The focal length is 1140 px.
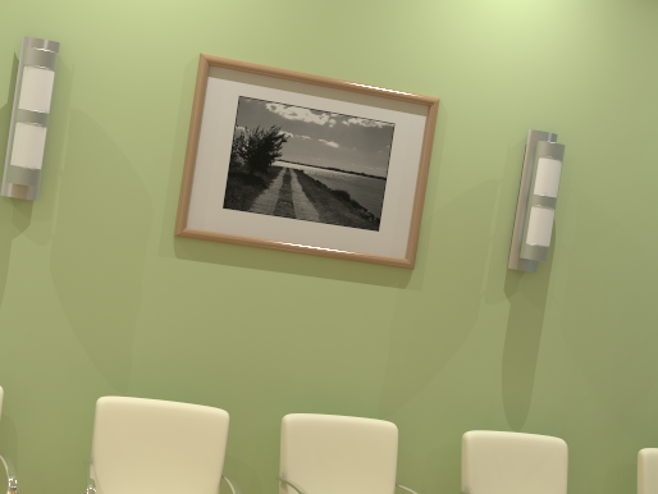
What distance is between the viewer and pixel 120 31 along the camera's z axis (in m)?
4.16

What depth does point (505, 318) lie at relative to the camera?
478 cm

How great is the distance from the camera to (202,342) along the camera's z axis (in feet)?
14.3

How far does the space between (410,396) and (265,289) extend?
30.1 inches

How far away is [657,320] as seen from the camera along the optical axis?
16.5ft

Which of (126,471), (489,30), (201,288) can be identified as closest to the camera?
(126,471)

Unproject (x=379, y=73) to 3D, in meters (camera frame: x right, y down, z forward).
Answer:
(0.20, -0.69, 4.52)

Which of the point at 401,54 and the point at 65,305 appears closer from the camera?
the point at 65,305

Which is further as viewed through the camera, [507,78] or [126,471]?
[507,78]

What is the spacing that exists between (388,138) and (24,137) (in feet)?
4.74

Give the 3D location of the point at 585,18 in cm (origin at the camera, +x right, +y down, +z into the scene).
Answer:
(107, -95, 482)

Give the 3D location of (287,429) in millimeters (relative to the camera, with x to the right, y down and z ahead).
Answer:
(-158, 687, 4270)

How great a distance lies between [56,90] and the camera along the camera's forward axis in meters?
4.10

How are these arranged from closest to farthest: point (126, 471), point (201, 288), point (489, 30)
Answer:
point (126, 471) < point (201, 288) < point (489, 30)

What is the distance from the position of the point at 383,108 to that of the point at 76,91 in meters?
1.22

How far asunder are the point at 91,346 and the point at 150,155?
748 millimetres

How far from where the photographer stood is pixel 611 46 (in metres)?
4.87

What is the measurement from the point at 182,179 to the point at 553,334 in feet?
5.68

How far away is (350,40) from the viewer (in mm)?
4469

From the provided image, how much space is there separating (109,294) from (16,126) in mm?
719

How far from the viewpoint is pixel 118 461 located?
13.2 feet

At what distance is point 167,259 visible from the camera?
428cm

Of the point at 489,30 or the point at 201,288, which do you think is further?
the point at 489,30
